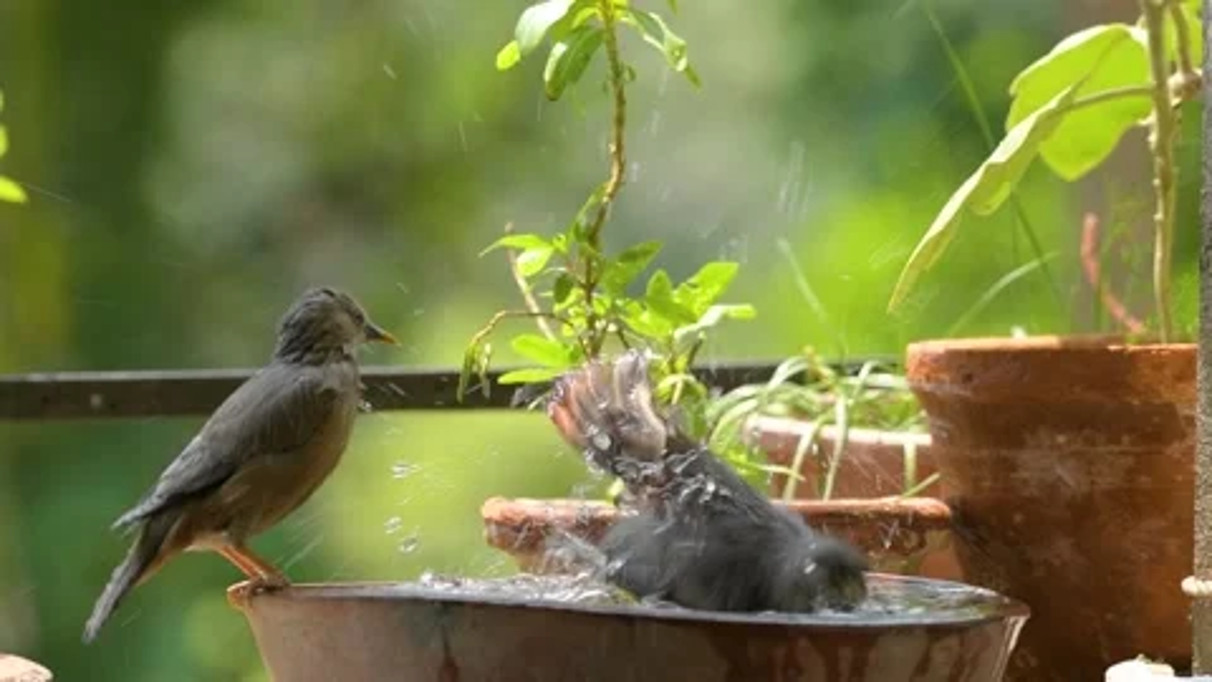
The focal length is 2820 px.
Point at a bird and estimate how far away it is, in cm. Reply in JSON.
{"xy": [253, 453], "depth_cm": 129.2}
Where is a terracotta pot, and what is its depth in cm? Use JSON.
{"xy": [839, 519], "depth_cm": 140.6}
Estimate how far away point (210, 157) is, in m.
1.760
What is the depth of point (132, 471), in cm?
162.3
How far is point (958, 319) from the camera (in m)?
1.829
